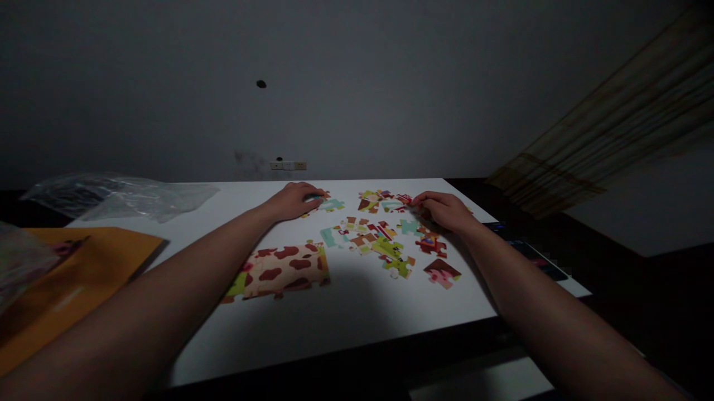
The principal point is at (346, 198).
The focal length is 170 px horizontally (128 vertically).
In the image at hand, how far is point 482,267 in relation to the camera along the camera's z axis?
11.51 inches

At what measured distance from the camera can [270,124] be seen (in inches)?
51.90

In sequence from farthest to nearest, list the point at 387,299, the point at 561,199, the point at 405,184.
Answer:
the point at 561,199 > the point at 405,184 > the point at 387,299

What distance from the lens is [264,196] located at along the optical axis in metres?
0.440

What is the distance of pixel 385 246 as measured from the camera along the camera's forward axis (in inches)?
13.12

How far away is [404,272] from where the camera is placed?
295 mm

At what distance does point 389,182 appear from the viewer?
559mm

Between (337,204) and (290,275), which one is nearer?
(290,275)

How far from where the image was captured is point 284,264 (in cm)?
28.7

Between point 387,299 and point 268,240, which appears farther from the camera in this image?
point 268,240

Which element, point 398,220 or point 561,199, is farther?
point 561,199

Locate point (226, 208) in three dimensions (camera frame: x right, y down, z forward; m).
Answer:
(-0.268, 0.030, 0.386)

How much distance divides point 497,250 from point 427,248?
0.107m

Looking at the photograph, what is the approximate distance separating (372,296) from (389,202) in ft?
0.897

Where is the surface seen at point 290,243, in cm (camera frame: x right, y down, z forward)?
(-10.4, 11.3, 32.2)

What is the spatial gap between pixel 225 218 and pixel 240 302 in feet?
0.704

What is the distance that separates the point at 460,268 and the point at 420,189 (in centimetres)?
29.4

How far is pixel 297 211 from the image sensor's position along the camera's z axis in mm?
366

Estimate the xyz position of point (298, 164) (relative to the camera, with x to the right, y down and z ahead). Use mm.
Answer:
(-354, -333, 1300)

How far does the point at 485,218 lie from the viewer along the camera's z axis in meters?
0.436

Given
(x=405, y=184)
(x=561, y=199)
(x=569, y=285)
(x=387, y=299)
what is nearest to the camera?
(x=387, y=299)

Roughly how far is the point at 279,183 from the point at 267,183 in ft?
0.111

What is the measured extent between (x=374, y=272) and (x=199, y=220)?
367 mm
